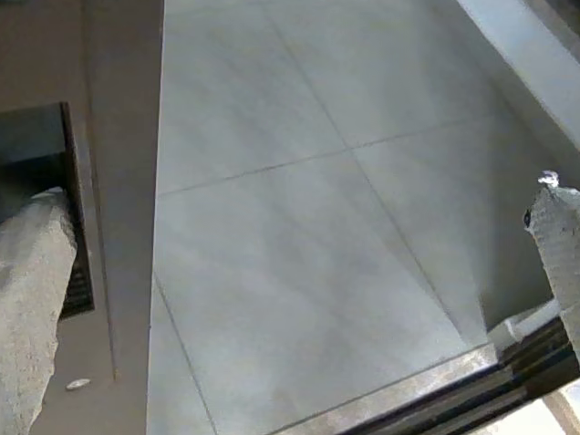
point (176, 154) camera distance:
1.41 m
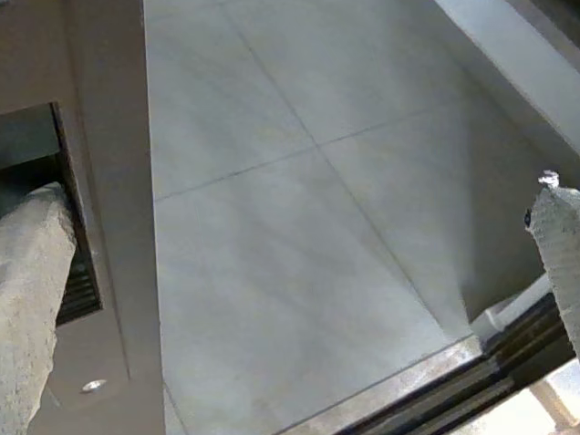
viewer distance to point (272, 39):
1.63 m
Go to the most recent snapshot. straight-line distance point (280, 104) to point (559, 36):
0.68 m
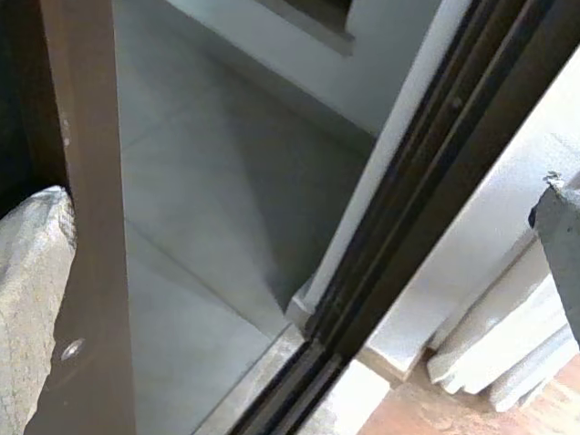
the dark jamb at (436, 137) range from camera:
0.74 m
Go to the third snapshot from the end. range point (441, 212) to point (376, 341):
0.39 m
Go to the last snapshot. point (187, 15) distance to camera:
1.60 m
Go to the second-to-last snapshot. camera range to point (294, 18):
1.69 m
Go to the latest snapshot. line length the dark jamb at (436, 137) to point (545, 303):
0.32 m
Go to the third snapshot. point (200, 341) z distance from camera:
1.18 m
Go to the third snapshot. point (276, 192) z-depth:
1.41 m
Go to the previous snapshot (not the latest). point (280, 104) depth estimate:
1.53 m
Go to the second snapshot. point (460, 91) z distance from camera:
1.65 m
